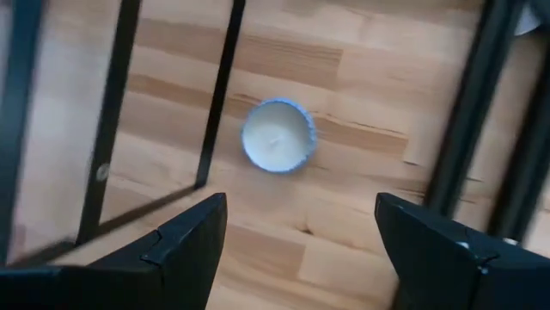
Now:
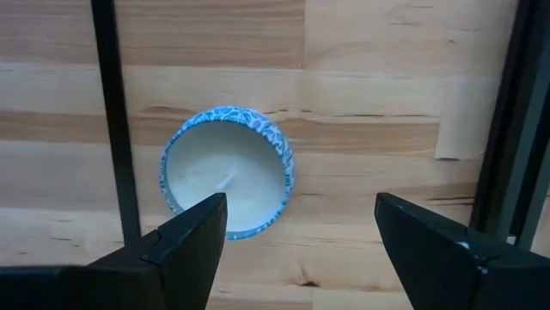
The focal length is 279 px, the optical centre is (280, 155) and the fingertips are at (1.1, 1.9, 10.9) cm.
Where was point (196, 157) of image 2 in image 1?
[264, 121]
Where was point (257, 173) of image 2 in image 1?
[294, 141]
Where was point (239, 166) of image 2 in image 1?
[286, 134]
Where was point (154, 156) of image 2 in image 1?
[232, 122]
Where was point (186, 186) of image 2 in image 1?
[253, 137]
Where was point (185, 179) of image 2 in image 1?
[253, 133]
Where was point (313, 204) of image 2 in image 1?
[321, 174]
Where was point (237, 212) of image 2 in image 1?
[275, 159]
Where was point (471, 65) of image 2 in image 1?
[430, 108]
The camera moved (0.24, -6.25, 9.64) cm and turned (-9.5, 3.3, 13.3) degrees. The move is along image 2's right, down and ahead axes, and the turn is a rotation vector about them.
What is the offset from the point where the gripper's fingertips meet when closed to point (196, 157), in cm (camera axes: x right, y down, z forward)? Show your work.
Match in image 1: (264, 121)
Lens distortion: small
Corrected for the turn = (264, 121) rotated by (9.5, -3.3, -13.3) degrees = (234, 79)
Shift in y = 79 - 157 = -78 px
Pixels from centre = 79 - 155 = -76 px
Depth = (focal length × move down - pixels from centre × move ahead) / shift = (279 × (-6.25) - (-76) × 9.64) / (-78) = (-1743.75 - (-732.64)) / (-78) = -1011.11 / (-78) = 13.0 cm
Right of the camera = (x - centre x) × depth / focal length = (196 - 280) × 13.0 / 279 = -3.9 cm
Down from the camera = (y - centre y) × depth / focal length = (157 - 155) × 13.0 / 279 = 0.1 cm
From the fingertips = (right, down, depth) - fingertips = (-3.9, 0.1, 13.0) - (1.1, 1.9, 10.9) = (-5.0, -1.8, 2.1) cm
If I closed now, would that point be between the fingertips? no
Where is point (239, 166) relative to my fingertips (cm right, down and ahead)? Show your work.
Match in image 1: (286, 134)
Lens distortion: small
Corrected for the turn = (286, 134) rotated by (9.5, -3.3, -13.3) degrees = (259, 88)
Shift in y = 88 - 166 = -78 px
Pixels from centre = 88 - 155 = -67 px
Depth = (focal length × move down - pixels from centre × move ahead) / shift = (279 × (-6.25) - (-67) × 9.64) / (-78) = (-1743.75 - (-645.88)) / (-78) = -1097.87 / (-78) = 14.1 cm
Right of the camera = (x - centre x) × depth / focal length = (239 - 280) × 14.1 / 279 = -2.1 cm
Down from the camera = (y - centre y) × depth / focal length = (166 - 155) × 14.1 / 279 = 0.6 cm
From the fingertips = (right, down, depth) - fingertips = (-2.1, 0.6, 14.1) - (1.1, 1.9, 10.9) = (-3.2, -1.3, 3.2) cm
If I closed now, would that point be between the fingertips? no
